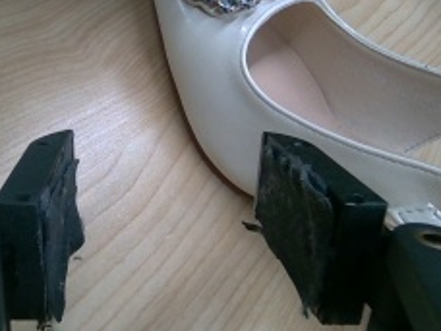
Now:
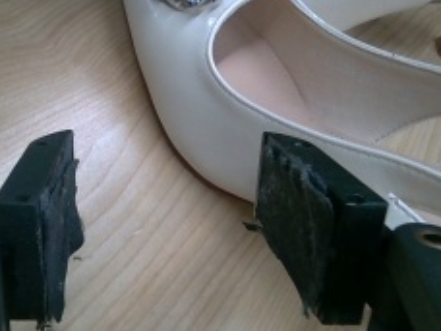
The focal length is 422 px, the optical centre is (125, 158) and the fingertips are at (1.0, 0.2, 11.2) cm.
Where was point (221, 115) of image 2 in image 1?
[253, 120]
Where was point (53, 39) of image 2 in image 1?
[83, 43]
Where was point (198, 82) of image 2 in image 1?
[231, 88]
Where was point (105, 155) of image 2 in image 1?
[135, 160]
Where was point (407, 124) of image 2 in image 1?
[438, 136]
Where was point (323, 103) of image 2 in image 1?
[352, 111]
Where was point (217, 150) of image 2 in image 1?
[247, 155]
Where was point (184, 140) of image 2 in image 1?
[214, 145]
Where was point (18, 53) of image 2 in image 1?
[49, 57]
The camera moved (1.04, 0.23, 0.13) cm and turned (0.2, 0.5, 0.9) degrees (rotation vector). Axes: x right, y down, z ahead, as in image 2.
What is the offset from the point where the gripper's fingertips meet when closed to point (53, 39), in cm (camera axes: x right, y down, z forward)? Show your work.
Match in image 1: (83, 43)
Lens distortion: small
With the camera's turn undone = (83, 43) rotated by (-0.2, -0.5, -0.9) degrees = (78, 45)
Shift in x = 78 - 53 = 25 px
Pixels from centre = 78 - 125 = -47 px
Depth = (focal length * move right - pixels from centre * move ahead) / shift = (422 * 1.04 - (-47) * 0.13) / 25 = (438.88 - (-6.11)) / 25 = 444.99 / 25 = 17.8 cm
Right of the camera = (x - centre x) * depth / focal length = (53 - 125) * 17.8 / 422 = -3.0 cm
Down from the camera = (y - centre y) * depth / focal length = (39 - 158) * 17.8 / 422 = -5.0 cm
Offset = (right, down, depth) - fingertips = (-3.0, -5.0, 17.8) - (1.0, 0.2, 11.2) = (-4.0, -5.2, 6.6) cm
Between the fingers? no
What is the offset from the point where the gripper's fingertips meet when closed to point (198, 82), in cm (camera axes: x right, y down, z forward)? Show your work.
Match in image 1: (231, 88)
Lens distortion: small
With the camera's turn undone = (231, 88) rotated by (-0.2, -0.5, -0.9) degrees = (226, 88)
Shift in x = 226 - 198 = 28 px
Pixels from centre = 226 - 125 = 101 px
Depth = (focal length * move right - pixels from centre * move ahead) / shift = (422 * 1.04 - 101 * 0.13) / 28 = (438.88 - 13.13) / 28 = 425.75 / 28 = 15.2 cm
Right of the camera = (x - centre x) * depth / focal length = (198 - 125) * 15.2 / 422 = 2.6 cm
Down from the camera = (y - centre y) * depth / focal length = (82 - 158) * 15.2 / 422 = -2.7 cm
Offset = (right, down, depth) - fingertips = (2.6, -2.7, 15.2) - (1.0, 0.2, 11.2) = (1.6, -2.9, 4.0) cm
Between the fingers? no
